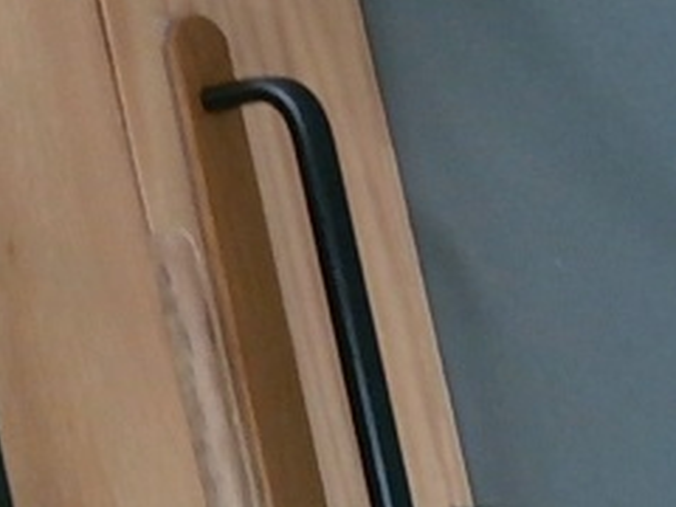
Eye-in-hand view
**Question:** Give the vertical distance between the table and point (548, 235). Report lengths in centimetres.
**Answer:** 0.0

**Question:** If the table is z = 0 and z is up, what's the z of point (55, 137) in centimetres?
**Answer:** 21.0

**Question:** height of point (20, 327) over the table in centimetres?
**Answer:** 23.4

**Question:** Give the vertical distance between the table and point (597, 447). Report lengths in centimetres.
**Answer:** 0.0

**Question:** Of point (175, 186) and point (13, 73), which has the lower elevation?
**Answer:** point (175, 186)

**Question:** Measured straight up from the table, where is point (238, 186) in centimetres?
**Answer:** 13.6

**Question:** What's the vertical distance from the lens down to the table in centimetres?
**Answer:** 39.4

